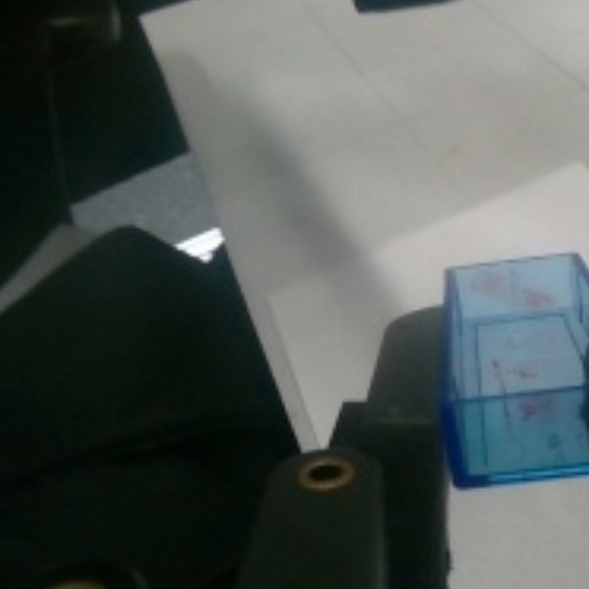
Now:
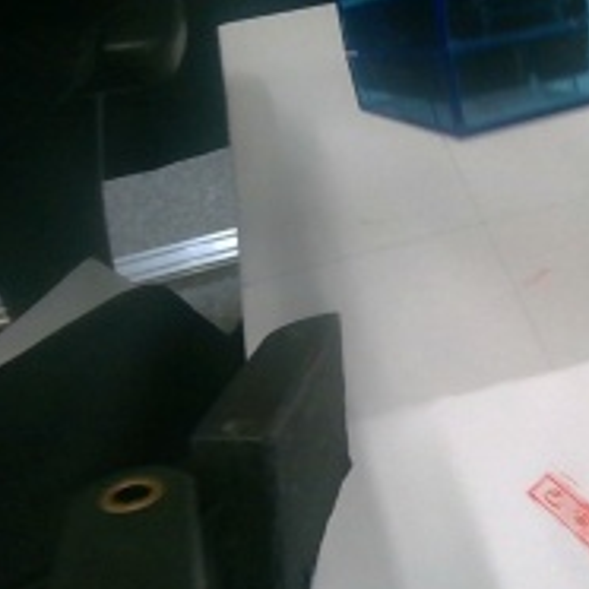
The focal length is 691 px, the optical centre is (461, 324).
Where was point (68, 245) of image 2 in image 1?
[38, 221]
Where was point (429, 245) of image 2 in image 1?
[361, 145]
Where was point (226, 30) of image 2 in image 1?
[146, 19]
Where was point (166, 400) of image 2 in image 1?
[163, 300]
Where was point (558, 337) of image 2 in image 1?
[475, 186]
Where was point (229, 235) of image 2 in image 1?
hidden
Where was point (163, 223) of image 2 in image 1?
hidden
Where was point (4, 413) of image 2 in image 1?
[26, 331]
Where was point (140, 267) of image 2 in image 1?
hidden
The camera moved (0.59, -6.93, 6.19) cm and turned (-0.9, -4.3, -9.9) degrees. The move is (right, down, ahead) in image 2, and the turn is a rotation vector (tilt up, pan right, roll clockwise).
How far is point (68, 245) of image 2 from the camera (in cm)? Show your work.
Match in image 1: (38, 221)
Lens distortion: small
Without the rotation = (38, 221) rotated by (0.9, 4.3, 9.9) degrees = (128, 150)
Shift in y = 150 - 245 = -95 px
Pixels from centre = 150 - 324 = -174 px
Depth = (focal length · move down - pixels from centre · move ahead) / shift = (691 · (-6.93) - (-174) · 6.19) / (-95) = (-4788.63 - (-1077.06)) / (-95) = -3711.57 / (-95) = 39.1 cm
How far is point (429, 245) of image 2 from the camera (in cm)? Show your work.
Match in image 1: (361, 145)
Lens distortion: small
Without the rotation = (361, 145) rotated by (0.9, 4.3, 9.9) degrees = (446, 125)
Shift in y = 125 - 245 = -120 px
Pixels from centre = 125 - 324 = -199 px
Depth = (focal length · move down - pixels from centre · move ahead) / shift = (691 · (-6.93) - (-199) · 6.19) / (-120) = (-4788.63 - (-1231.81)) / (-120) = -3556.82 / (-120) = 29.6 cm
